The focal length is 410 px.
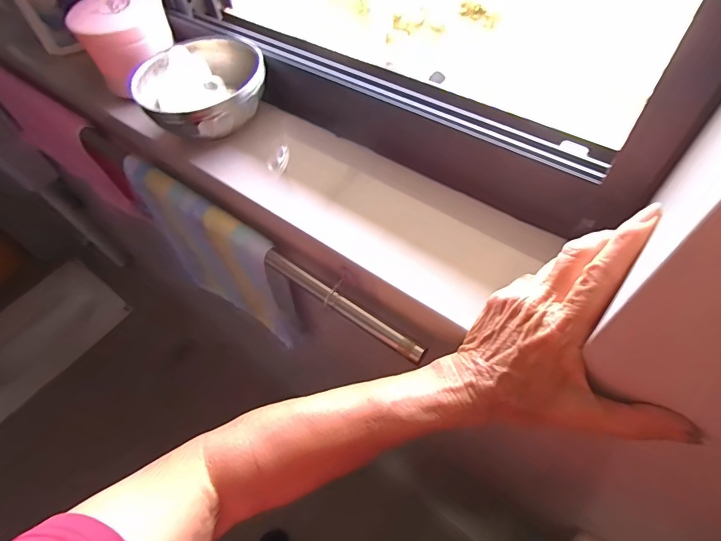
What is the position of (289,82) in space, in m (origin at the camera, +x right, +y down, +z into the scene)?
(-0.082, -0.220, 0.476)

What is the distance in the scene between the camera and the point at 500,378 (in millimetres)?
258

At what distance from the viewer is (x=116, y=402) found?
1.708 metres

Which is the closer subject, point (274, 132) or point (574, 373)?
point (574, 373)

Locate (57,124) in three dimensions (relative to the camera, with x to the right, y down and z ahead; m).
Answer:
(-0.781, -0.377, 1.050)

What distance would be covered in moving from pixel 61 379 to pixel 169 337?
0.393 metres

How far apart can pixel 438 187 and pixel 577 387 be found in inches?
16.30

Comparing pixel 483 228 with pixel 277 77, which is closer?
pixel 277 77

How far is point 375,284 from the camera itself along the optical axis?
36.8 cm

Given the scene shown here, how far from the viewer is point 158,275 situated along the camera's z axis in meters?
1.672

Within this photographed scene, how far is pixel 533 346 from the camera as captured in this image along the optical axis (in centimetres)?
24.8

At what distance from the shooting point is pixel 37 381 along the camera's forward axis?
1.571 metres

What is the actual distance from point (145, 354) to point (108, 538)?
1699 mm

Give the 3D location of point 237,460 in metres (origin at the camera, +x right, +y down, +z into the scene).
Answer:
(-0.081, 0.125, 0.268)

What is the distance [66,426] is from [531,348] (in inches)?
75.96

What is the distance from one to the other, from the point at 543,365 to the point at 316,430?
5.97 inches

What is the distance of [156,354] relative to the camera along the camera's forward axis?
173.2 centimetres

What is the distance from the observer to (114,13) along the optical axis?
45.9 centimetres

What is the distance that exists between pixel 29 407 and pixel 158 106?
1.624m

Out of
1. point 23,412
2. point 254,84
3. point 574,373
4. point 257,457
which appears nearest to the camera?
point 574,373

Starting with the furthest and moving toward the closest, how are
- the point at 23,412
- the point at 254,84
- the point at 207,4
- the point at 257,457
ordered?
the point at 23,412 > the point at 207,4 > the point at 254,84 > the point at 257,457

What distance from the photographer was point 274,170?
497 mm

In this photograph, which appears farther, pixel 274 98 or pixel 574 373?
pixel 274 98
